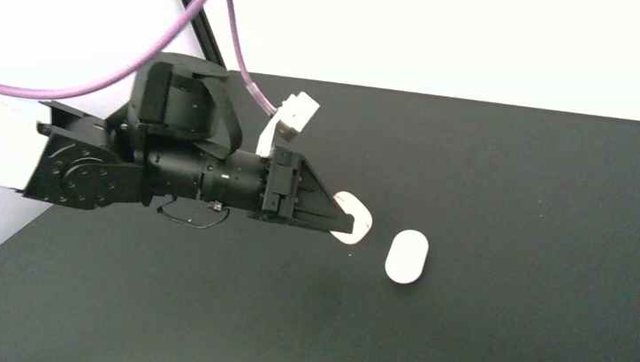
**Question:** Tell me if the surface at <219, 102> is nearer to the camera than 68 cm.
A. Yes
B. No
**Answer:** A.

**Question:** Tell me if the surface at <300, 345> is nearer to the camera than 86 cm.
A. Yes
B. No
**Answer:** A.

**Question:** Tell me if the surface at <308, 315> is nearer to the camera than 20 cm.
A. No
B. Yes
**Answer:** A.

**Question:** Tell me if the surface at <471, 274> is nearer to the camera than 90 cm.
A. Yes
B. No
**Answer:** A.

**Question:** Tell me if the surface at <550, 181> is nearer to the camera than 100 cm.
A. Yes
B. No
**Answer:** A.

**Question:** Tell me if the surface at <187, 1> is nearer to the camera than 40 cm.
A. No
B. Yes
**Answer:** A.

